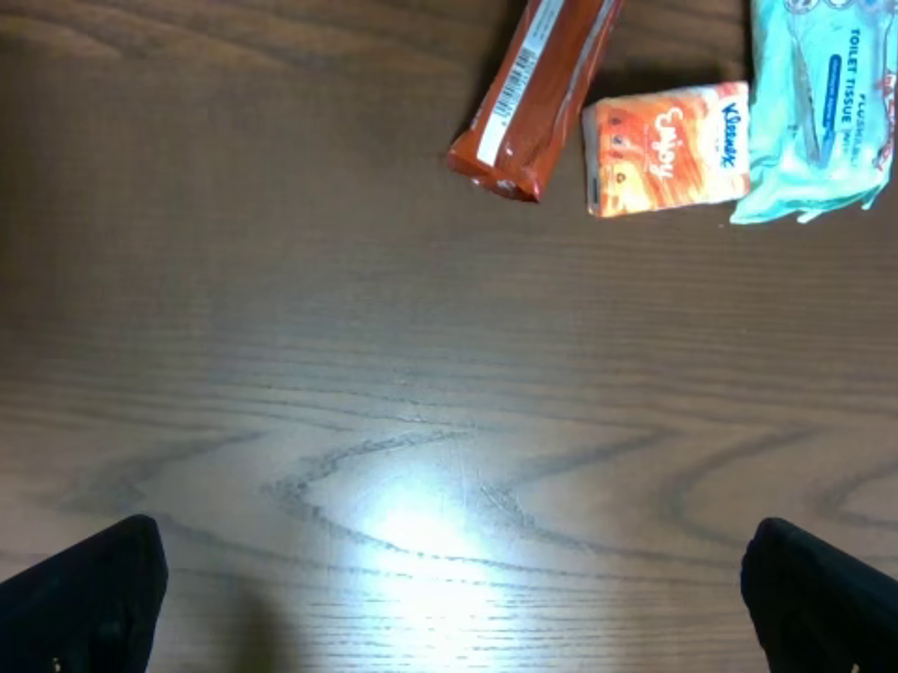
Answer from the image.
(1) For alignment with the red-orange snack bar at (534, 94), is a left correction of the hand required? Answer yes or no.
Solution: no
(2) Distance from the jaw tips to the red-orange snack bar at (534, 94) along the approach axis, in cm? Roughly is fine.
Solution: 22cm
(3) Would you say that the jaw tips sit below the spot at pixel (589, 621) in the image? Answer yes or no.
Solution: no
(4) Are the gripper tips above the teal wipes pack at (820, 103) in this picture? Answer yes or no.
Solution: no
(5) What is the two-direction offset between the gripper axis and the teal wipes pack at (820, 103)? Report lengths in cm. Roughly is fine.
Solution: 17cm to the right, 5cm up
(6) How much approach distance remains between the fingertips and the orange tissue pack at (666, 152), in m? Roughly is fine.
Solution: 0.22m
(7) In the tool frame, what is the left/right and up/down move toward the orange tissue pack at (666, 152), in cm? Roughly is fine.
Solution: 10cm to the right, 3cm up
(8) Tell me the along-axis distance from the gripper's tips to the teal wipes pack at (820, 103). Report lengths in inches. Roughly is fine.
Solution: 9in
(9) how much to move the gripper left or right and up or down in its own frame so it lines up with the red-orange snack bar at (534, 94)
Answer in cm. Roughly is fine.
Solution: 4cm to the right, 5cm up
